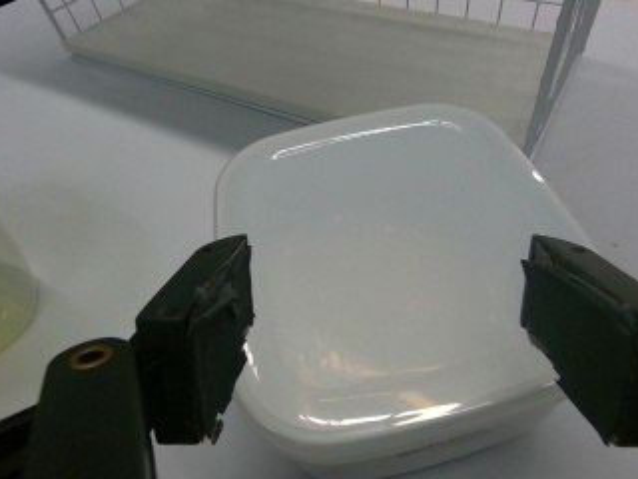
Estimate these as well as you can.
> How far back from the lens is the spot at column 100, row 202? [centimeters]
27
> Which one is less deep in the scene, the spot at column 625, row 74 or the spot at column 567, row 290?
spot at column 567, row 290
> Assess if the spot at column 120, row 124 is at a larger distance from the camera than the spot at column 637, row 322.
Yes
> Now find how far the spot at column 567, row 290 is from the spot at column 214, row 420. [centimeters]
7
